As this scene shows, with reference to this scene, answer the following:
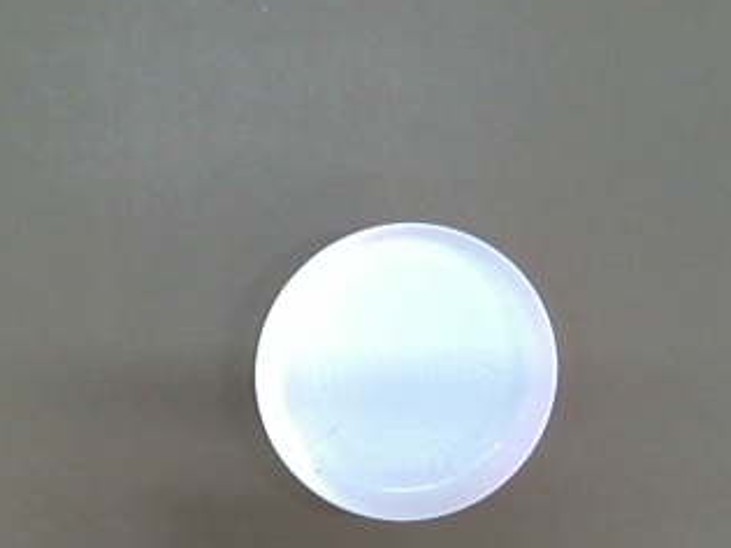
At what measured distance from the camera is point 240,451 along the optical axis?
1.850ft

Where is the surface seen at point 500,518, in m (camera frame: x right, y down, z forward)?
(0.088, 0.161, 0.582)

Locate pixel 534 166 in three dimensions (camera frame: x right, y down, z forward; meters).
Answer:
(0.102, -0.064, 0.568)

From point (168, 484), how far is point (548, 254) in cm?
28.1

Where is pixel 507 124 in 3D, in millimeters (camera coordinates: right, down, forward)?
(84, -89, 565)

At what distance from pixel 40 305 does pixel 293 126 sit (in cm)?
19.1

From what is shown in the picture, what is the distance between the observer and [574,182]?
57.1 centimetres

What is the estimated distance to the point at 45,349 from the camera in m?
0.549

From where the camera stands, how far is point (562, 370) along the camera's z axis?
0.579 metres

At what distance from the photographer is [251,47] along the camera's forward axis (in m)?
0.549

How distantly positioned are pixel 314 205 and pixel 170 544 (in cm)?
23.7

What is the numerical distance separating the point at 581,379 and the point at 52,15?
39.2 centimetres

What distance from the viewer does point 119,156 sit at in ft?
1.790

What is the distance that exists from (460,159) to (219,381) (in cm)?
20.2

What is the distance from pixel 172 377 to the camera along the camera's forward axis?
21.93 inches

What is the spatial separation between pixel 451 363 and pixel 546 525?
12.9 centimetres

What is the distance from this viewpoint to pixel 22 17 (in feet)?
1.757

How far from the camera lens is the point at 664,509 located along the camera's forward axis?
591 millimetres
